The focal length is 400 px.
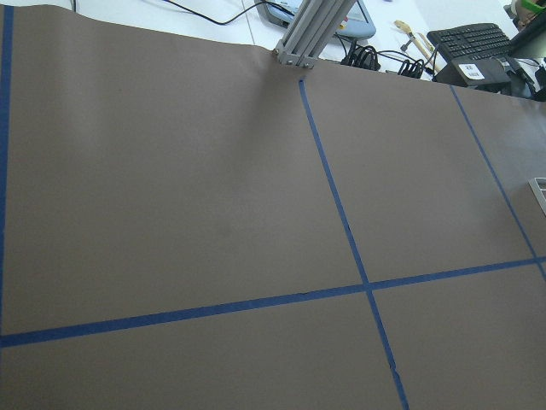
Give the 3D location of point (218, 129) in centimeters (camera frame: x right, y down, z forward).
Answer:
(-7.3, -10.4, 52.9)

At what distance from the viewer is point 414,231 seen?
0.601 meters

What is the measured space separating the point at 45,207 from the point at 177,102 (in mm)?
214

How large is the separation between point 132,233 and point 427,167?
505 mm

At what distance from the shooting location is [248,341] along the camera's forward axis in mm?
417

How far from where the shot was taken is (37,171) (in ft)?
1.324

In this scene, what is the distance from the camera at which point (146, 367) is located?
36.5 centimetres

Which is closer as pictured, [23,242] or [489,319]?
[23,242]

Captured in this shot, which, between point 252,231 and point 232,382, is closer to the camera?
point 232,382

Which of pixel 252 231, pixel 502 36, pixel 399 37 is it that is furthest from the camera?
pixel 502 36

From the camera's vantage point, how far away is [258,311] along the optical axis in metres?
0.437

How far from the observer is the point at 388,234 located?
1.886 ft

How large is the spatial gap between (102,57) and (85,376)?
1.230ft

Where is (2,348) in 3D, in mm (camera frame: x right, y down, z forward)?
(-224, 117, 327)

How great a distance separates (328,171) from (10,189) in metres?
0.391

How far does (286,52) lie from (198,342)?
449 millimetres

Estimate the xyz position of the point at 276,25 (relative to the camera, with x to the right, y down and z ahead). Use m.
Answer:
(0.007, -0.395, 0.862)

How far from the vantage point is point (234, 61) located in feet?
1.969

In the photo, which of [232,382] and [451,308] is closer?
[232,382]

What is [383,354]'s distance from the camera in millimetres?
479

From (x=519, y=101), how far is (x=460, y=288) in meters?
0.629

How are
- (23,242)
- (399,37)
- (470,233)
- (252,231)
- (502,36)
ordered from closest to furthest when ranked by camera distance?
(23,242)
(252,231)
(470,233)
(399,37)
(502,36)

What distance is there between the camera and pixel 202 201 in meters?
0.469
